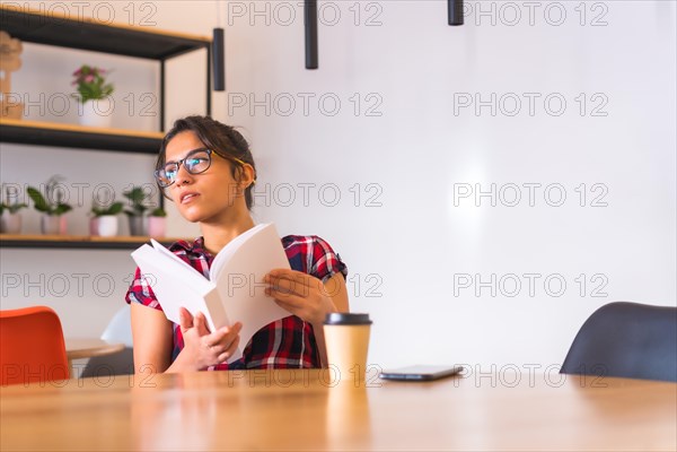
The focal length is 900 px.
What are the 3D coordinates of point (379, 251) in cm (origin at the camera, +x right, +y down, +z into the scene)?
(17, 11, 382)

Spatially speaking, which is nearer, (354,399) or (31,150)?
(354,399)

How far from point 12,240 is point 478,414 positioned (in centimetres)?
311

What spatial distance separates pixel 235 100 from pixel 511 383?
135 inches

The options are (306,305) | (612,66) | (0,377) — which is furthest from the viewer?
(612,66)

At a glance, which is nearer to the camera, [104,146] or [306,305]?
[306,305]

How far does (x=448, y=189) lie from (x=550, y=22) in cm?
74

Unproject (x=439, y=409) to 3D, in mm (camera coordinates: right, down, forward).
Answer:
(122, 222, 1089)

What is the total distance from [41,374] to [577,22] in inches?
84.5

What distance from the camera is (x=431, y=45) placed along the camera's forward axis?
3.64m

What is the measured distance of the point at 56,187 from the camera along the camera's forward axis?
164 inches

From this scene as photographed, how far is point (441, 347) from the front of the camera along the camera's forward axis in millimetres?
3557

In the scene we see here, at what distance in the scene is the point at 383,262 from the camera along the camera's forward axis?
3.81m

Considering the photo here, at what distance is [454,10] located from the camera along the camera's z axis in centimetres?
177

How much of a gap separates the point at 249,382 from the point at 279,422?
43 cm

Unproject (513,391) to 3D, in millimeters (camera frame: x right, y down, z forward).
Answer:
(253, 239, 1299)

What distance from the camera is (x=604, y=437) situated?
0.89 meters

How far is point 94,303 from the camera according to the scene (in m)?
4.28

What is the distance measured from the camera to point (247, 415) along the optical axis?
1.03 metres

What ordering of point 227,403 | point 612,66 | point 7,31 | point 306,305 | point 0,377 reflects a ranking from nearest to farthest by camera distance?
point 227,403, point 306,305, point 0,377, point 612,66, point 7,31

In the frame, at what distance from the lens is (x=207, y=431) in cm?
92

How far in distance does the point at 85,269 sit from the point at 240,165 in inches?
96.2
